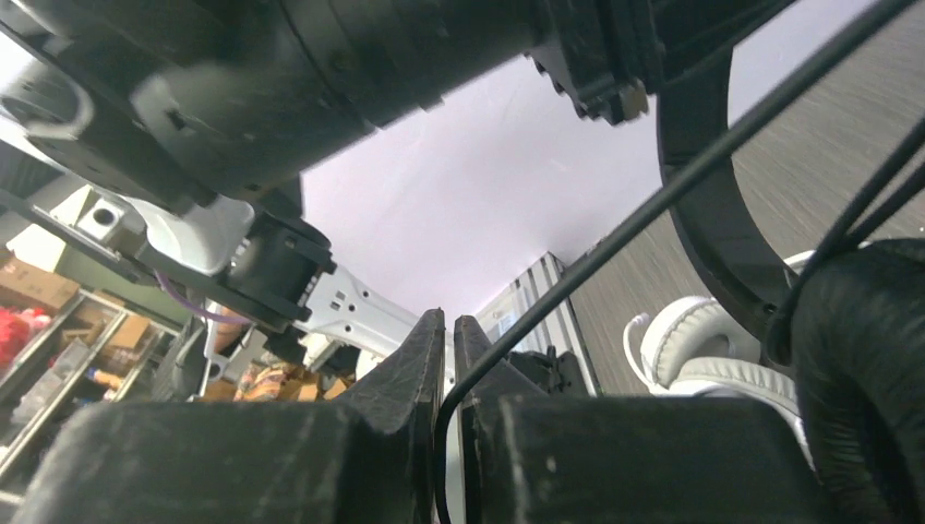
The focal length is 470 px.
[INFO] remaining stroke from the fingertips to the ear cup @ 692,322: 13.0 cm
[INFO] TCP lateral offset to the ear cup @ 692,322: 19.6 cm to the right
